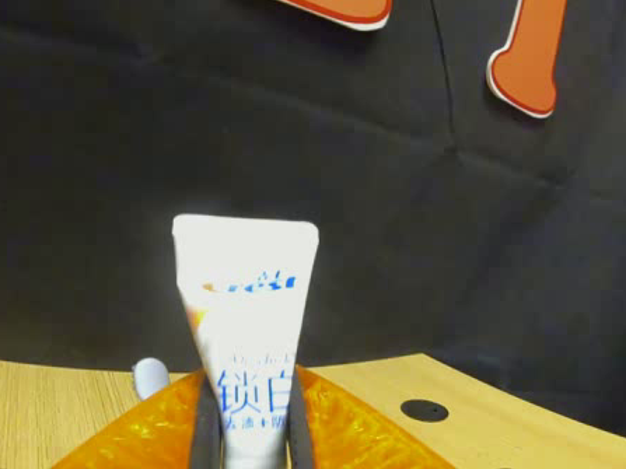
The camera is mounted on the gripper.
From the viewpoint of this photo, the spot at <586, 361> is 86 centimetres away.
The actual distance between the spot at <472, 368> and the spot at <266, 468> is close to 70 centimetres.
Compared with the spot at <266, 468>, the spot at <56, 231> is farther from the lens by 22 centimetres.
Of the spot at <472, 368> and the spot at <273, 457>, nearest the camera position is the spot at <273, 457>.
